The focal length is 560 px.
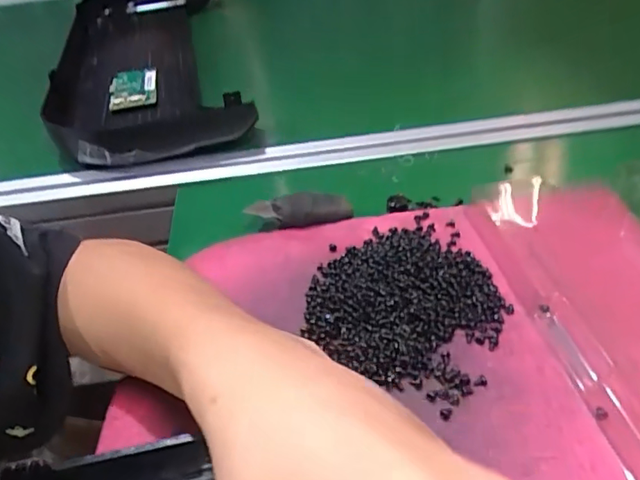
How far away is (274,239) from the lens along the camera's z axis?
15.01 inches

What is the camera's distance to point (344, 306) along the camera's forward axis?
1.032 ft

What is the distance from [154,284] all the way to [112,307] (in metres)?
0.02

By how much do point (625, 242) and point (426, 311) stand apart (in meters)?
0.14

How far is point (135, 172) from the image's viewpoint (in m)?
0.49

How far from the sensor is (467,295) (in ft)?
1.05

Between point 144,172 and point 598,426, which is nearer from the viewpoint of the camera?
point 598,426

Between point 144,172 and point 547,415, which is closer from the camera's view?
point 547,415

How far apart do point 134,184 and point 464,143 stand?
11.22 inches

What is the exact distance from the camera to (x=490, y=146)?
0.47 m

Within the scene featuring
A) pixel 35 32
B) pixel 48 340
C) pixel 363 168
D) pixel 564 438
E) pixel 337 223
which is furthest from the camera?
pixel 35 32

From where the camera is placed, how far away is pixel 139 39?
0.81 m

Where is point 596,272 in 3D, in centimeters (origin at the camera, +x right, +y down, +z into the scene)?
(16.7, 2.0, 33.7)

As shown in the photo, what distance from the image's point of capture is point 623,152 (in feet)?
1.44

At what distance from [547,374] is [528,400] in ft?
0.06

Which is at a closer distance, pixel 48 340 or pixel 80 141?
pixel 48 340

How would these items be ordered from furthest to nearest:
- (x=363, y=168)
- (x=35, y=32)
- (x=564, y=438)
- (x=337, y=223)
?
(x=35, y=32)
(x=363, y=168)
(x=337, y=223)
(x=564, y=438)

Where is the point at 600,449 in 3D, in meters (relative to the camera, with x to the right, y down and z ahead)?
(0.125, 0.094, 0.250)

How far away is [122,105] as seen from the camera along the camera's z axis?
1.884 ft

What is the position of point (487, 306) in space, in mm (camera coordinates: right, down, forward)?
(94, 37, 315)

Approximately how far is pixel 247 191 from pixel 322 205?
0.321 ft

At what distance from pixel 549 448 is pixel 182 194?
32.7cm

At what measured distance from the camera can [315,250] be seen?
36.9 cm
